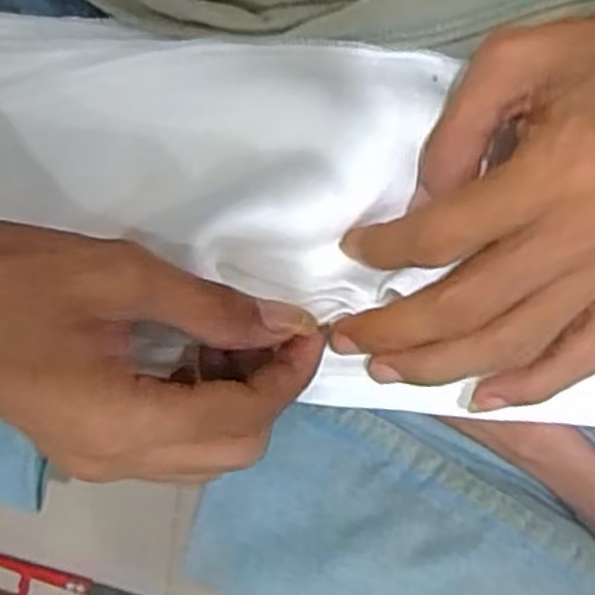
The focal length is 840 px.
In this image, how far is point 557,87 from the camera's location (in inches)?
10.03

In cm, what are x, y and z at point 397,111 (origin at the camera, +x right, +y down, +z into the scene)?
(3.3, -6.2, 28.8)

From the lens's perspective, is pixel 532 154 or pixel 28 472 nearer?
pixel 532 154

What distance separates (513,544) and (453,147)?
14.1cm

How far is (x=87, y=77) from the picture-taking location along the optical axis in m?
0.304

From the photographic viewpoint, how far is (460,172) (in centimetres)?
27.3

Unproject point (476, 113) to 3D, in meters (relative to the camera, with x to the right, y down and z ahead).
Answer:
(0.056, -0.057, 0.270)

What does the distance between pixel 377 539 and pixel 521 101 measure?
0.160 m

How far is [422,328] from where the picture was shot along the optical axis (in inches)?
10.39

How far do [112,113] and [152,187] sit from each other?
0.031 m

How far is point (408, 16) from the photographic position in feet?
0.958

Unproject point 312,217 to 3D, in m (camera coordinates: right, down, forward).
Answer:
(0.005, -0.026, 0.280)

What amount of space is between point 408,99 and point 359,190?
3.6 cm

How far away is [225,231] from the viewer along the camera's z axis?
10.75 inches

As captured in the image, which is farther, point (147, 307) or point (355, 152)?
point (355, 152)

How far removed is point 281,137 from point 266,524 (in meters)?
0.149

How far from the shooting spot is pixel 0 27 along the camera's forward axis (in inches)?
12.25

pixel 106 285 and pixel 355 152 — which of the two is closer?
pixel 106 285

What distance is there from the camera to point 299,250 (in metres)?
0.298

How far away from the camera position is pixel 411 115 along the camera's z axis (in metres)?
0.290

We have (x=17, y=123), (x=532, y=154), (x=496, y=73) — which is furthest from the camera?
(x=17, y=123)

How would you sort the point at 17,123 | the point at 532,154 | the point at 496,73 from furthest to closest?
the point at 17,123 > the point at 496,73 > the point at 532,154

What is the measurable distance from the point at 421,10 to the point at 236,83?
2.63 inches
